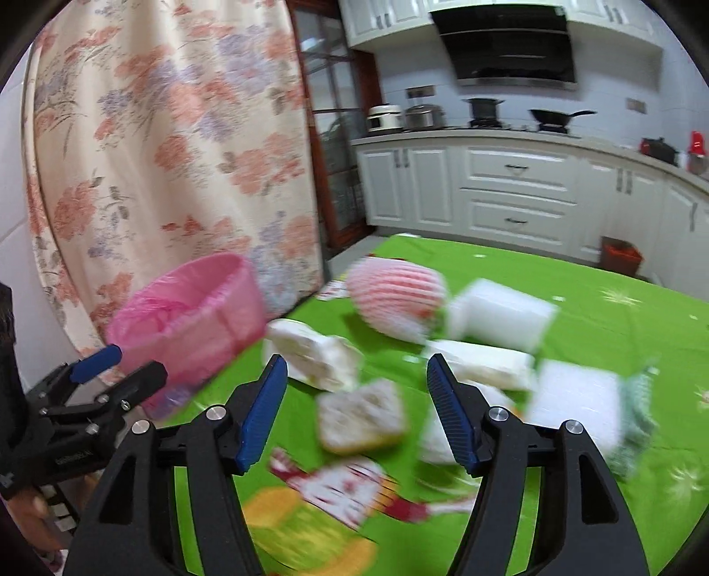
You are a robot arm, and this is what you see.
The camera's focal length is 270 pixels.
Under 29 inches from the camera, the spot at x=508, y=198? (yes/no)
No
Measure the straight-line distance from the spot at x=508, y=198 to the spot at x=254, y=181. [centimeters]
Somewhere around 140.0 centimeters.
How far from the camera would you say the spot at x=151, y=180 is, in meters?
Approximately 0.388 meters.
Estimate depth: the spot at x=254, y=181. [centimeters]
Roughly 56.2 centimeters.
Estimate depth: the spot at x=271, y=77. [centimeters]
Depth: 49.9 centimeters.
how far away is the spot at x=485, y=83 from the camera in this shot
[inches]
Its depth is about 54.2 inches.
